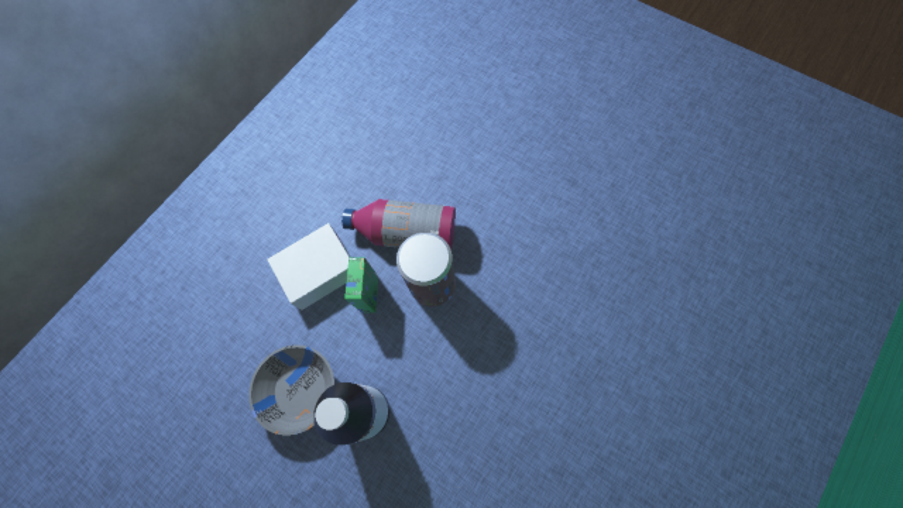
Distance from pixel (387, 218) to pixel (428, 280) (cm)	13.3
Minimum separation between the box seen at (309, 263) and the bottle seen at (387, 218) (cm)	1.3
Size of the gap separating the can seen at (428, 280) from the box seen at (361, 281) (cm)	4.6
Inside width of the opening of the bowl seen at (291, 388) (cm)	10.3
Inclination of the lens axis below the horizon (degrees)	71
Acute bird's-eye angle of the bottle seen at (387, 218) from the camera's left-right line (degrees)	8
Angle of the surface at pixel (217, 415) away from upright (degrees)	90
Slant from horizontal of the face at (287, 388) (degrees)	0
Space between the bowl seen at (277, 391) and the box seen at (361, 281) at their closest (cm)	7.2
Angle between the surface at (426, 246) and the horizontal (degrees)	0
